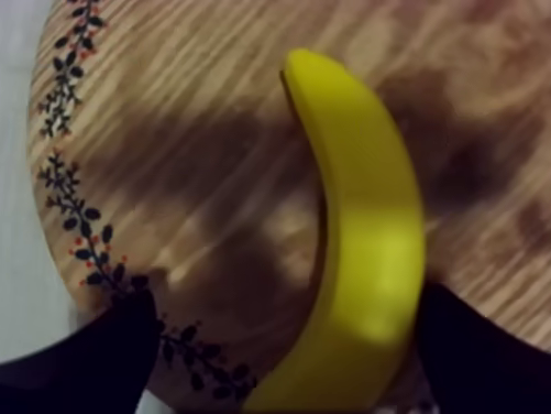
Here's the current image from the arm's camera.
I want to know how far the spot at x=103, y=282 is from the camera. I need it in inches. 6.3 inches.
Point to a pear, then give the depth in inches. Can't see any pear.
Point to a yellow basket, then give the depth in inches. Not in view.
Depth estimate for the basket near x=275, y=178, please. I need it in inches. Basket not visible.
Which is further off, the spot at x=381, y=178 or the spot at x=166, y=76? The spot at x=166, y=76.
